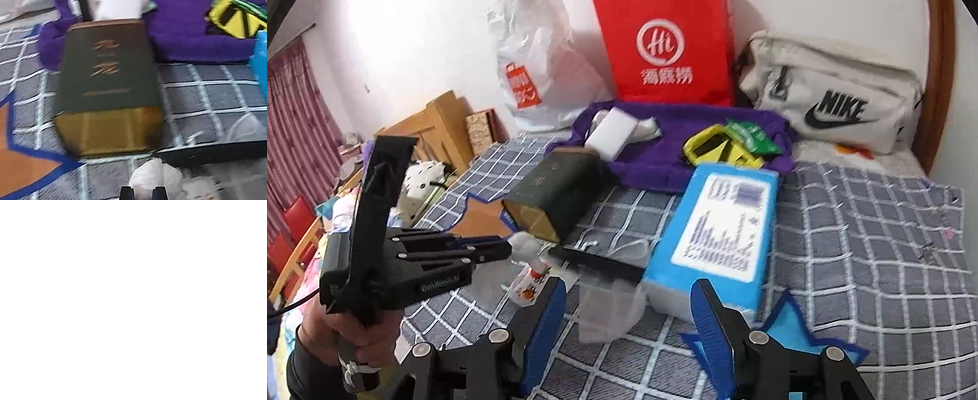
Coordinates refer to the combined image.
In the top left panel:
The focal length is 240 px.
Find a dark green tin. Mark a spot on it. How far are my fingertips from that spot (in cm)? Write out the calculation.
Where the fingertips would meet: at (141, 195), depth: about 13.1 cm
Dark green tin: at (107, 89), depth: about 16.1 cm
Ahead = object depth - fingertip depth = 16.1 - 13.1 = 3.0 cm
Right of the fingertips: about -2.3 cm
Down from the fingertips: about -6.5 cm
Straight-line distance = sqrt(ahead^2 + right^2 + down^2) = sqrt(3.0^2 + (-2.3)^2 + (-6.5)^2) = 7.5 cm
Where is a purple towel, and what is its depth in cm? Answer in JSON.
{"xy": [184, 27], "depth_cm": 31.6}
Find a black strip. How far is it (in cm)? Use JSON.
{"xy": [223, 155], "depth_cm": 19.7}
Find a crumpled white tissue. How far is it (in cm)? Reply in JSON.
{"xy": [153, 175], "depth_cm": 13.2}
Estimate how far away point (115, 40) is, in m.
0.195
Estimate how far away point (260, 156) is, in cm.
19.4
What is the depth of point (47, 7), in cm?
34.3
